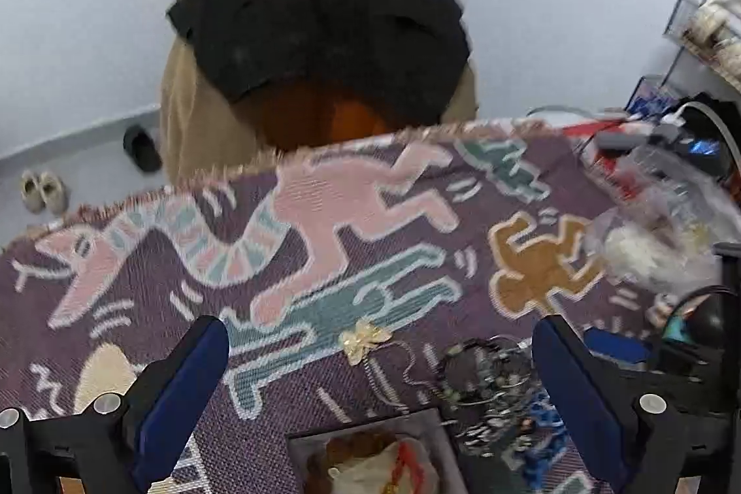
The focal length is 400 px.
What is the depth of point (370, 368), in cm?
30.5
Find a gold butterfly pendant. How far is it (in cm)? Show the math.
Location: (365, 337)
Opposite edges: (343, 353), (379, 326)
Apparent span = √((379 - 343)² + (353 - 326)²) = 45 px
Real span ≈ 3.7 cm
Depth = focal length × real span / apparent span = 400 × 3.7 / 45 = 32.9 cm
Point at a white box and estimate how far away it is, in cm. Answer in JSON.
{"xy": [463, 491], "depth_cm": 20.5}
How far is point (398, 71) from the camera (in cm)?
59.7
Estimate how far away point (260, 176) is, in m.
0.390
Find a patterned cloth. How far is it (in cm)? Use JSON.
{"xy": [146, 275], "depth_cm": 32.3}
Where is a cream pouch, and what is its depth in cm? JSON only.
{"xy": [375, 477], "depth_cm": 22.5}
